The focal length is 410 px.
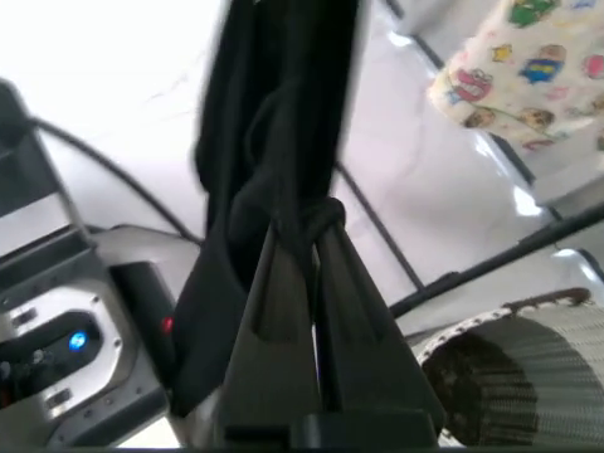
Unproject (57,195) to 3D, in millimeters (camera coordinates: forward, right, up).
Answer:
(507, -321, 41)

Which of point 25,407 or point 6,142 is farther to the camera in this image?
point 6,142

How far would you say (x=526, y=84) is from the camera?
0.577 metres

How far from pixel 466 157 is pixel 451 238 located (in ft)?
1.092

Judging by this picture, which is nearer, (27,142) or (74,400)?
(74,400)

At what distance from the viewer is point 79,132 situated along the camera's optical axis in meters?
1.080

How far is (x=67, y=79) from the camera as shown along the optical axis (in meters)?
1.167

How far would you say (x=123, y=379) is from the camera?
1.536 feet

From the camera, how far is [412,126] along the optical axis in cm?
143.9

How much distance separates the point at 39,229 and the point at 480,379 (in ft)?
3.471

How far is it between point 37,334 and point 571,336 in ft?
3.075

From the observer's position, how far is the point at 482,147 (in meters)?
1.483

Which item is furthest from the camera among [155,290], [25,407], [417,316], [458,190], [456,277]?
[458,190]

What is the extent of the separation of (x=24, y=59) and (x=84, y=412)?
1.169 m

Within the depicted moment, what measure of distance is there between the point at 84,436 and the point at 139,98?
100.0 centimetres

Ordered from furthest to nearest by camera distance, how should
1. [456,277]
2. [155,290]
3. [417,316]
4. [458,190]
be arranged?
[458,190] → [417,316] → [456,277] → [155,290]

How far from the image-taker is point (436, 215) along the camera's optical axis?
4.295ft

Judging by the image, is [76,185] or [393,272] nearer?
[76,185]

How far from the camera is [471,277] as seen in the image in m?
0.884

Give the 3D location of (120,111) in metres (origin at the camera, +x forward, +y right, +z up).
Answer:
(1.142, -0.530, 0.336)

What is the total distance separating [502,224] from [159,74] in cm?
119.5

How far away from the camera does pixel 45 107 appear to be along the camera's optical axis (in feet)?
3.557

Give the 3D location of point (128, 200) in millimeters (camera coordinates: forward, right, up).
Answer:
(1046, -459, 69)
